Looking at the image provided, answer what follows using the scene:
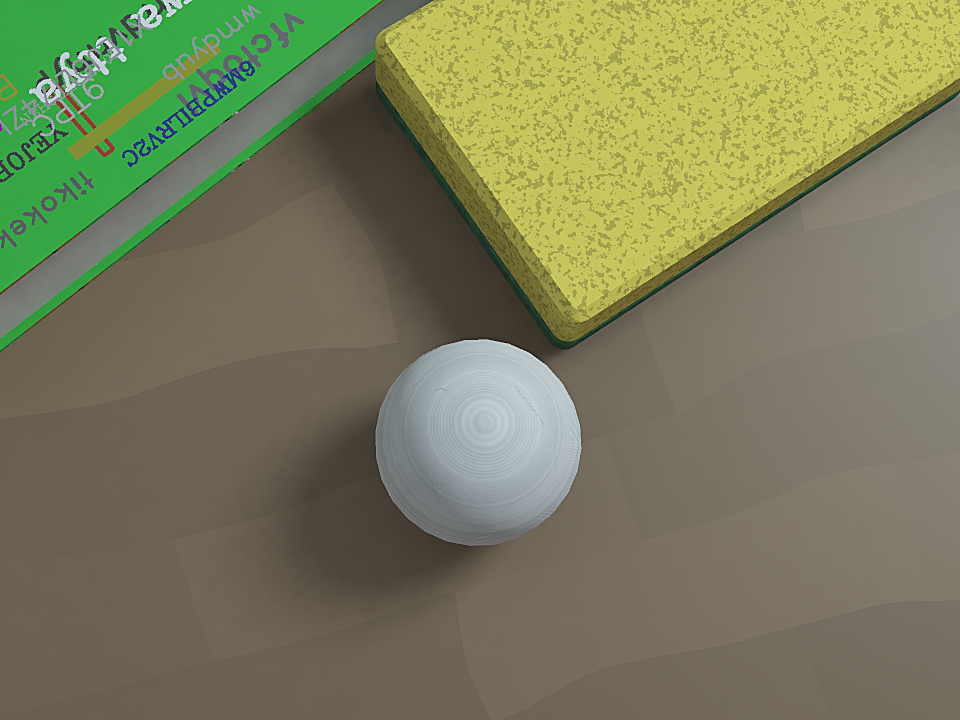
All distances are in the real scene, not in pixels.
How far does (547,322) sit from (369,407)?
41 mm

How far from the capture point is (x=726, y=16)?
293 millimetres

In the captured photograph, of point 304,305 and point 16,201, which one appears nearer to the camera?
point 16,201

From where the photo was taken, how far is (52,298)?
11.59 inches

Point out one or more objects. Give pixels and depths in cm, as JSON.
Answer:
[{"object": "ball", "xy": [477, 442], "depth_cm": 25.4}]

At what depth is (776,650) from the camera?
0.29 m

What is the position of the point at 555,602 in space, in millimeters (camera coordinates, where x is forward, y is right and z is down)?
(288, 15, 49)

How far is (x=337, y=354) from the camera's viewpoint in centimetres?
29.7

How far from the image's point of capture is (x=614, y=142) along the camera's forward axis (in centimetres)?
28.5

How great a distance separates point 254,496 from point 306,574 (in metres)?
0.02

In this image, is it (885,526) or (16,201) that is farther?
(885,526)

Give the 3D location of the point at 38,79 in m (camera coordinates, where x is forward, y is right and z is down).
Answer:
(0.279, -0.087, -0.055)

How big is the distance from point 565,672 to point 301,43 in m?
0.14

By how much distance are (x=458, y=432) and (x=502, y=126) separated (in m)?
0.07

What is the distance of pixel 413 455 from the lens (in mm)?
258

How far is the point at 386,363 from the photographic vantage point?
0.30 metres

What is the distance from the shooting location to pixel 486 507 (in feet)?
0.84
